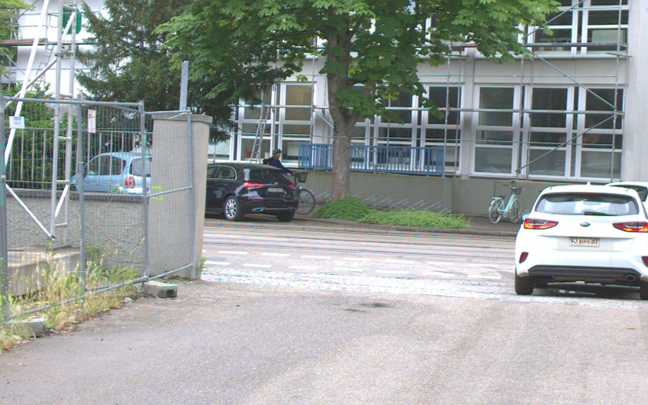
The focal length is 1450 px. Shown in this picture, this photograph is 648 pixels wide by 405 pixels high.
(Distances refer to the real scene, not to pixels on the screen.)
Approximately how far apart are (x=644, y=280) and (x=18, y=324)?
9.00 m

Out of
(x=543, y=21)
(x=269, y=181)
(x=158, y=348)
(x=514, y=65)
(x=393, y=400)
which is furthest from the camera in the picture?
(x=514, y=65)

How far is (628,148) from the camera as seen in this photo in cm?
4335

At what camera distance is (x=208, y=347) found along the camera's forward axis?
11.7 m

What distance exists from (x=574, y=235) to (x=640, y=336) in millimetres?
4623

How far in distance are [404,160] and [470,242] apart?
19.2 meters

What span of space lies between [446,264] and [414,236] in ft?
22.5

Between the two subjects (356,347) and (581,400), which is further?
(356,347)

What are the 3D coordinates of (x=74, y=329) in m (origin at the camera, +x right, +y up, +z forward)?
(-2.11, -1.06, 12.29)

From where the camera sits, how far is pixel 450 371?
10.7 m

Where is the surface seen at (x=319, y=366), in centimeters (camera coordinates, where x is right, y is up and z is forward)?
(-3, -122, 1091)

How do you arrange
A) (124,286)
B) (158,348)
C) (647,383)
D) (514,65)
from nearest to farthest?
(647,383) → (158,348) → (124,286) → (514,65)

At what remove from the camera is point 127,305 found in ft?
46.4

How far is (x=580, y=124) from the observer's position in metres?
44.3

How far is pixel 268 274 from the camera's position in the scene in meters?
19.3

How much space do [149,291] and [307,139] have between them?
35557 millimetres

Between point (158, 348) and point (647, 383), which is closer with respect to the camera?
point (647, 383)

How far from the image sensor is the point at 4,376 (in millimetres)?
9899

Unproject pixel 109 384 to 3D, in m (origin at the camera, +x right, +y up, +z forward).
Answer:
(-1.44, -1.21, 9.79)

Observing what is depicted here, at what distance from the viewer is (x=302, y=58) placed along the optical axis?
1657 inches

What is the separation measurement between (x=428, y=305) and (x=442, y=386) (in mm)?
5558

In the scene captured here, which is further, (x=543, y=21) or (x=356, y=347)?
(x=543, y=21)

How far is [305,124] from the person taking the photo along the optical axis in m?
54.3
